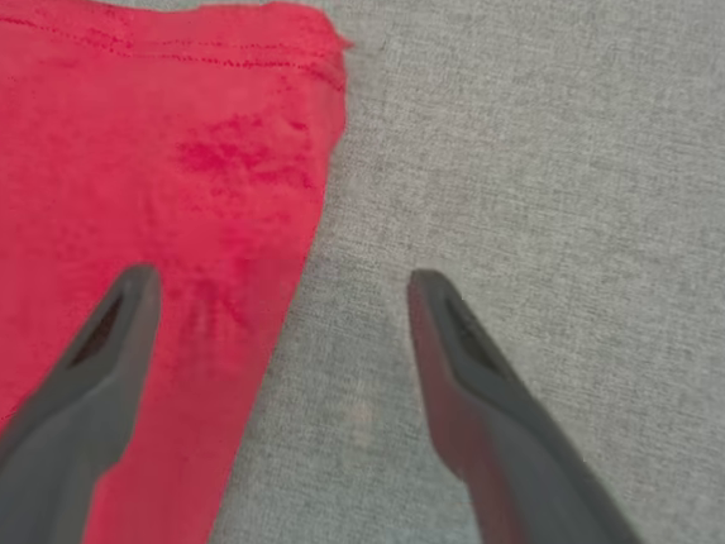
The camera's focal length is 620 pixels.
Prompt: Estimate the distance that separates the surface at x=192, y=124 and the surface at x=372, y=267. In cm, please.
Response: ~7.0 cm.

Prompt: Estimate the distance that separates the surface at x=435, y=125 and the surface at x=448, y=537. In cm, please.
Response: ~12.2 cm.

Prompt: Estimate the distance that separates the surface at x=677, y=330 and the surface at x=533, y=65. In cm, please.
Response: ~9.1 cm.

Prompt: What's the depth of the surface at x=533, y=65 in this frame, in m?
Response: ~0.204 m.

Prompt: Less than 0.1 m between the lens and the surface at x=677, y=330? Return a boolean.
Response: False

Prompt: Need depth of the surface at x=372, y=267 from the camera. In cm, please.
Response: ~19.1 cm.

